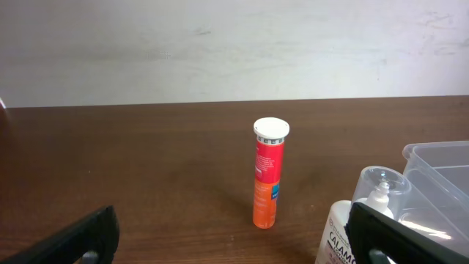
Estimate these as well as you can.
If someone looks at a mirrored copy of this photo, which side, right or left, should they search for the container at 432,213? left
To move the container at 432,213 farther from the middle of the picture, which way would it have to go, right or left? right
